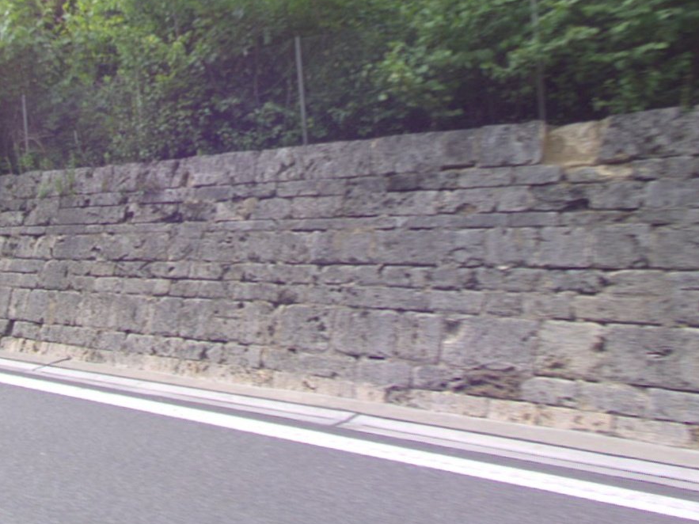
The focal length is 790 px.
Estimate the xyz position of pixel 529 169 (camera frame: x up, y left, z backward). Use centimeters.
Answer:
(71, -137, -652)

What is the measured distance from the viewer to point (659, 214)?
19.7 ft

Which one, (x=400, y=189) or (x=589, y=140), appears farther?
(x=400, y=189)

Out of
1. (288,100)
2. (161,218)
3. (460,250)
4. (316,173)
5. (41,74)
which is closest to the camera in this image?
(460,250)

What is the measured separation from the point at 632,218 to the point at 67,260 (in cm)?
615

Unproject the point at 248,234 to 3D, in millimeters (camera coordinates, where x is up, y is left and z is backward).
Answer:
(259, 1011, -7828)

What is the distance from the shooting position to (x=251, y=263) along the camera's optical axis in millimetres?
7760

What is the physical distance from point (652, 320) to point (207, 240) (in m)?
4.18

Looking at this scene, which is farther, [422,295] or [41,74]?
[41,74]

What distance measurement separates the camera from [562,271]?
629 centimetres

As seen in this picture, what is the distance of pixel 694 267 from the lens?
5789mm

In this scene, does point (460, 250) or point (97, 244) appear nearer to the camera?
point (460, 250)

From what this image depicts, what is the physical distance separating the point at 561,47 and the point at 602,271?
1918 mm

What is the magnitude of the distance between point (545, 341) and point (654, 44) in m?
2.62

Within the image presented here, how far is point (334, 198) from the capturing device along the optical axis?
7.41 meters

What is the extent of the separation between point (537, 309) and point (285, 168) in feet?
9.26

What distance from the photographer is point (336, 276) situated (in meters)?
7.16

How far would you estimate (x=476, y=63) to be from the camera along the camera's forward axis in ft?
23.4

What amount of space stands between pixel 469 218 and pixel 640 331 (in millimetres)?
1522

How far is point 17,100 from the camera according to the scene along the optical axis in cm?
1101

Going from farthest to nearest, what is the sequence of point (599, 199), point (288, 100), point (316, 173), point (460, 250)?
point (288, 100), point (316, 173), point (460, 250), point (599, 199)

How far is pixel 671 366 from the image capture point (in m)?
5.75

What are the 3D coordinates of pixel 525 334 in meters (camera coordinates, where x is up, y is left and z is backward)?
(-0.51, -1.26, -6.22)
